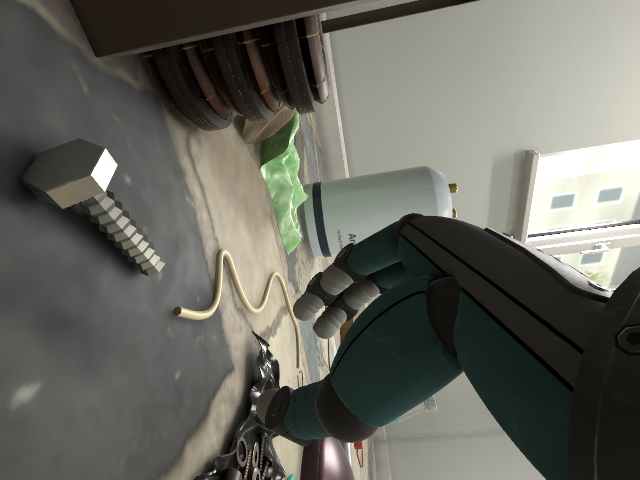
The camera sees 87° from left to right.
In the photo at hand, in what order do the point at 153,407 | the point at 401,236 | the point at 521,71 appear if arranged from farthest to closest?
the point at 521,71 → the point at 153,407 → the point at 401,236

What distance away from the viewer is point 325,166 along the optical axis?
4.837 feet

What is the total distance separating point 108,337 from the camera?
150mm

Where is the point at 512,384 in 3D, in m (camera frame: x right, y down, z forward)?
(0.031, 0.024, 0.055)

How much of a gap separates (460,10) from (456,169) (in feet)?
1.92

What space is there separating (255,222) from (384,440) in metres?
2.75

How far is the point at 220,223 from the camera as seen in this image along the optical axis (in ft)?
0.94

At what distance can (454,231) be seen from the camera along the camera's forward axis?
0.299 ft

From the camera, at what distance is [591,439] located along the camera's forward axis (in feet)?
0.13

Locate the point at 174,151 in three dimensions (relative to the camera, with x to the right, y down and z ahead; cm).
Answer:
(-9.8, -6.0, 22.8)

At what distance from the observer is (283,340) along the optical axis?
1.426 ft

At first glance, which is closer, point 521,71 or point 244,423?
point 244,423

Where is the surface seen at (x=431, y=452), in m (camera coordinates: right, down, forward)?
(0.816, 1.555, 2.465)

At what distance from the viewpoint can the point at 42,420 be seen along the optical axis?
0.380 feet

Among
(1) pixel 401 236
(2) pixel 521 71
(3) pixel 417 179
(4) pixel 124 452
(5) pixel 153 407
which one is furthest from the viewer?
(2) pixel 521 71

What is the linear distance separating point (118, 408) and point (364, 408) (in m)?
0.13

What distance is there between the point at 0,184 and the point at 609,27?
1725 millimetres

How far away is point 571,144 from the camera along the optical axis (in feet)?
4.60

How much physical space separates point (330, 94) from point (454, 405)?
7.219 ft

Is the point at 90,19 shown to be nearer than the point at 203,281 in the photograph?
Yes

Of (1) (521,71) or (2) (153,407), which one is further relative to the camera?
(1) (521,71)

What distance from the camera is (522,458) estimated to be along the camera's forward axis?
7.647 feet

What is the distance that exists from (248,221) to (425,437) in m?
2.81
